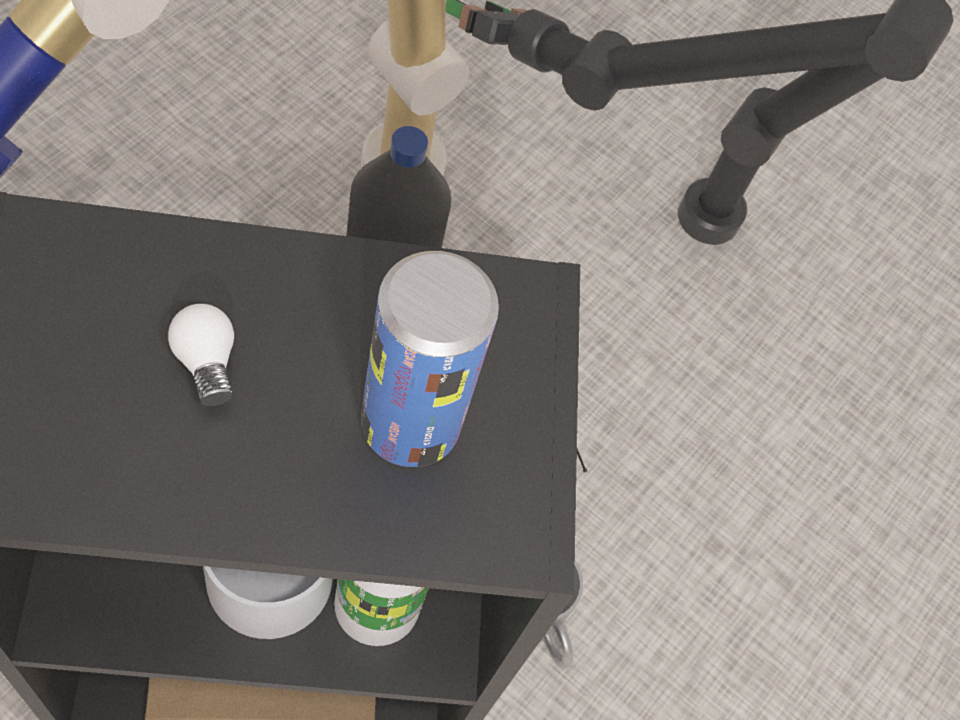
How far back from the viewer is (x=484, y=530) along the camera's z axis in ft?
2.11

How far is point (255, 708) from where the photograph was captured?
1060 millimetres

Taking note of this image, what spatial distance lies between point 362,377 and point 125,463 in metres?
0.13

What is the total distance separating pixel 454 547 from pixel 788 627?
2.189ft

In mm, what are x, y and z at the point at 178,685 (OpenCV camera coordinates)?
(-255, 275, 1060)

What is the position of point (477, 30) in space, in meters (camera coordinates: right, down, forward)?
(-0.003, -0.343, 1.306)

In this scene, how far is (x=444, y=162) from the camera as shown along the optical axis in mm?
1356

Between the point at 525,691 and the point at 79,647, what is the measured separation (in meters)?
0.45

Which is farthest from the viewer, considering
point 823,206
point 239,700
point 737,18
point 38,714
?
point 737,18

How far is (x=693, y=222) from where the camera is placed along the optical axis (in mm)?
1375

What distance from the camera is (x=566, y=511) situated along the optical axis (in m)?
0.65

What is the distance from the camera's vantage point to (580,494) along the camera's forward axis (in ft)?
4.06

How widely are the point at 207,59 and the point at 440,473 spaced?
0.90m

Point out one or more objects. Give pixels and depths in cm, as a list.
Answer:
- can (426, 356): 53.9 cm

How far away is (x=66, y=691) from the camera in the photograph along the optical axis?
1.03m

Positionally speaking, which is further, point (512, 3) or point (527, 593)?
point (512, 3)

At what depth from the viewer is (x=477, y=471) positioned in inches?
25.89

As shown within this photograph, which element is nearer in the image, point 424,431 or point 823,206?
point 424,431
